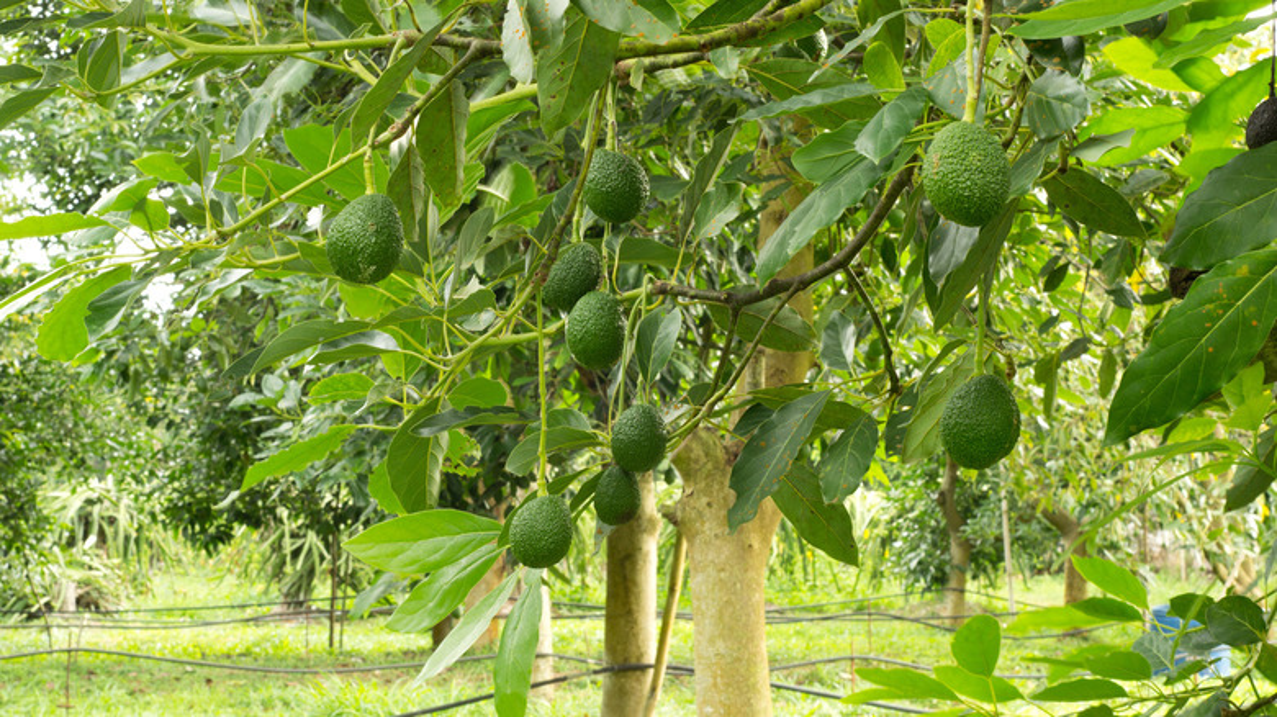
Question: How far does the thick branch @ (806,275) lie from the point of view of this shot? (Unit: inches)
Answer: Somewhere near 55.5 in.

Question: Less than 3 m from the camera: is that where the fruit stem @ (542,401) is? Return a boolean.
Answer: True

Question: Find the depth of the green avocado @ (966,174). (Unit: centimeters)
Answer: Close to 110.4 cm.

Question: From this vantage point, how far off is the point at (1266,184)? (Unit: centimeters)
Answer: 110.1 cm, roughly.

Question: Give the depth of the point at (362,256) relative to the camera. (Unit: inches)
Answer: I'd estimate 49.0 in.

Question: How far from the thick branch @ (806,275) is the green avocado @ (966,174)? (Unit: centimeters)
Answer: Somewhere around 32.5 cm.

